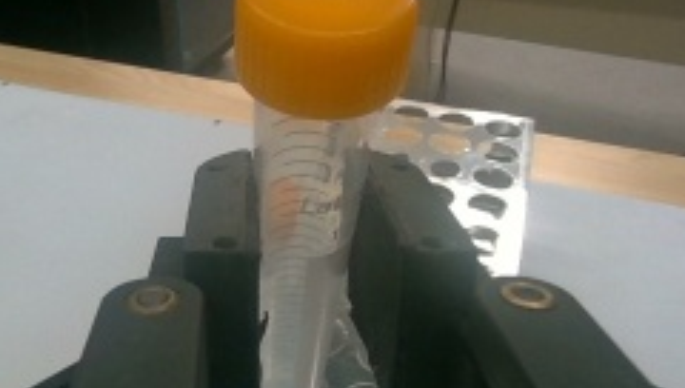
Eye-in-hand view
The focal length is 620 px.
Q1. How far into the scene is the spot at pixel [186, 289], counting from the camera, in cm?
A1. The camera is 6.8 cm from the spot at pixel [186, 289].

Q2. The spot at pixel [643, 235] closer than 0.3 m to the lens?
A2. No.

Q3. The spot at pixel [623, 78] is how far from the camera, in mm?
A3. It's about 2165 mm away.

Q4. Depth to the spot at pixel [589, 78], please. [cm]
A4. Approximately 215.2 cm.

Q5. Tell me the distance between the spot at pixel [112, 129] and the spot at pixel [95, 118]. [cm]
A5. I get 2.4 cm.

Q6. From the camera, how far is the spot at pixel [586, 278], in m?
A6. About 0.359 m from the camera.

